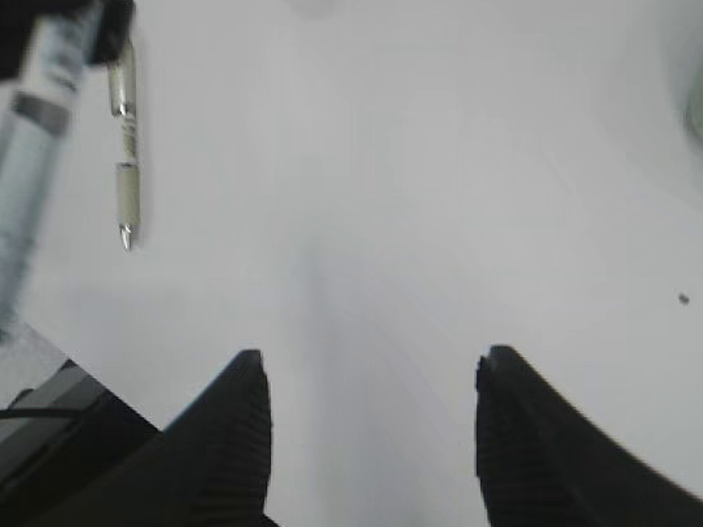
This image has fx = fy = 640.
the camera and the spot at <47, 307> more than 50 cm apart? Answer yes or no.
No
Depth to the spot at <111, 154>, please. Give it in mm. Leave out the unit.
421
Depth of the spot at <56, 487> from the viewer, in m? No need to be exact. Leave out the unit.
0.64
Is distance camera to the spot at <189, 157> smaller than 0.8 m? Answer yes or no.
Yes
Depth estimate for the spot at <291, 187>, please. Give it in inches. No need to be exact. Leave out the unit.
16
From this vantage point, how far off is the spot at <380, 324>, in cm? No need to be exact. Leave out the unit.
40
